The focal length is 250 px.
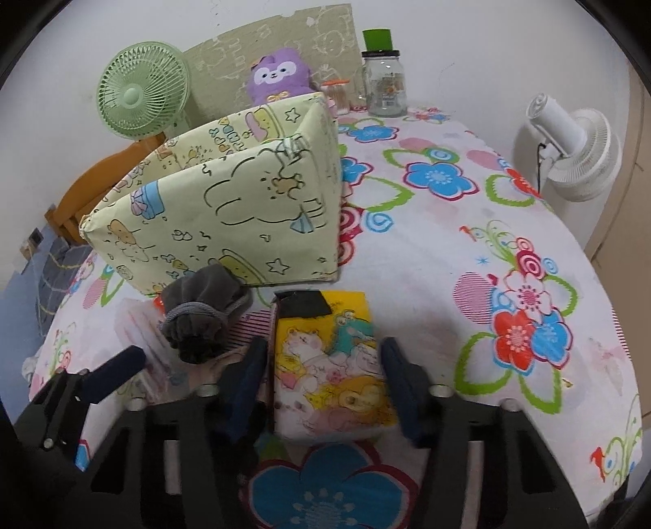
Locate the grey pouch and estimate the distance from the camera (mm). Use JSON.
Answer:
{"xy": [204, 315], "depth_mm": 129}

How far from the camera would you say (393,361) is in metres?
0.096

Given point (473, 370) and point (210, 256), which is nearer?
point (473, 370)

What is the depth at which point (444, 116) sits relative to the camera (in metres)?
0.378

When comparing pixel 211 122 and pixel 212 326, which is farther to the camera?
pixel 211 122

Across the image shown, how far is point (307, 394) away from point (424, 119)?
0.479 meters

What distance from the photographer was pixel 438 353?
0.401ft

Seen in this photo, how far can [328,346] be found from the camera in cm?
10.6

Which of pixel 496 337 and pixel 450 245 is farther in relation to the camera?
pixel 450 245

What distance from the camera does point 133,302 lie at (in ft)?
0.657

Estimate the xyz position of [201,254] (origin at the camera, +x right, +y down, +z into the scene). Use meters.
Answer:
(-0.078, -0.016, 0.146)

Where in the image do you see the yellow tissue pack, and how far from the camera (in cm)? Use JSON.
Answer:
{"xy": [332, 366], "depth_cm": 10.0}

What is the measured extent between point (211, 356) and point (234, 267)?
59 mm

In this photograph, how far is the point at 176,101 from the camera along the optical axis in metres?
0.320

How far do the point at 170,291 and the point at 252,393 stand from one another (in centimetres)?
10.1

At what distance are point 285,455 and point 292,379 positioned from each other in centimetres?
4.9

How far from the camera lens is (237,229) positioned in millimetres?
129

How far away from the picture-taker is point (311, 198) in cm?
11.6

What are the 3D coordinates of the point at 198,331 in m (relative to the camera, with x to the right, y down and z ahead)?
(-0.069, 0.029, 0.124)
